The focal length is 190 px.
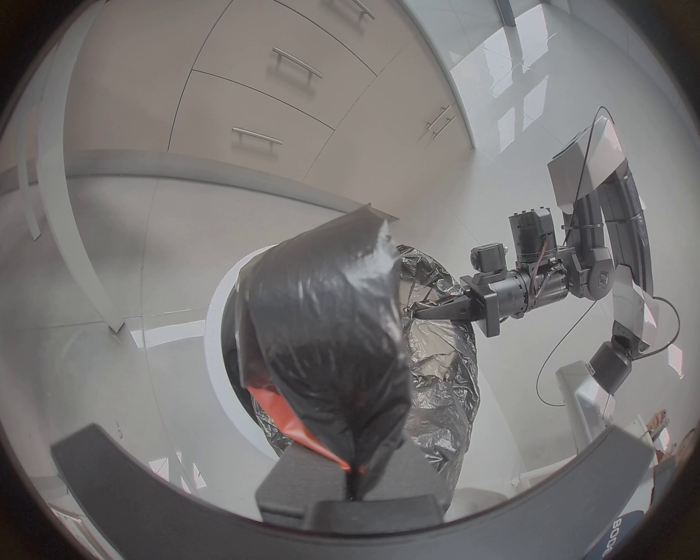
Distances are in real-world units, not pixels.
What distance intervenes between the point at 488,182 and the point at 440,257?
0.525m

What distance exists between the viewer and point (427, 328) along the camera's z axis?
8.88 inches

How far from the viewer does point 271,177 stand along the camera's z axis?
59.4 cm

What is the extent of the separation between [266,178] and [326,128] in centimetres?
27.3

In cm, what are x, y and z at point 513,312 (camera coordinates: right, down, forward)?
(20.2, 3.8, 18.5)

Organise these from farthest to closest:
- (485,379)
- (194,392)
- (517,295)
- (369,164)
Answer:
(485,379)
(369,164)
(194,392)
(517,295)

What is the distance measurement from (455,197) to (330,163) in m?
0.773

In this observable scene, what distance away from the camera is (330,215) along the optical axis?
34.56 inches

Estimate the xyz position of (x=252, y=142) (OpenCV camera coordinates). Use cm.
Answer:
(-28.3, -40.3, 43.0)

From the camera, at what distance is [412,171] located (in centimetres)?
86.0

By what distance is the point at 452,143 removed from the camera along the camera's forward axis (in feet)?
2.539

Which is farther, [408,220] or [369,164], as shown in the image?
[408,220]

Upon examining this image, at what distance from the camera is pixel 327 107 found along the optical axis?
436mm

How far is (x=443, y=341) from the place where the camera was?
0.704ft

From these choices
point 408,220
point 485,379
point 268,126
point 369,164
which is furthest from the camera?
point 408,220

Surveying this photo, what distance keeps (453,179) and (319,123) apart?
2.865ft

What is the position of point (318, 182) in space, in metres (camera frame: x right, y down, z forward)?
(-0.124, -0.390, 0.685)

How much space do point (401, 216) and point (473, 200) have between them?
47.2cm

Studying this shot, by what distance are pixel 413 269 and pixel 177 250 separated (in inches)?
19.23

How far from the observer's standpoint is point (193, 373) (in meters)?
0.242

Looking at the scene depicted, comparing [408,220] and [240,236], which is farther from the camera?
[408,220]

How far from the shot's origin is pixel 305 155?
0.555 m

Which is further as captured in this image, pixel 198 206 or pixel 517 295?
pixel 198 206
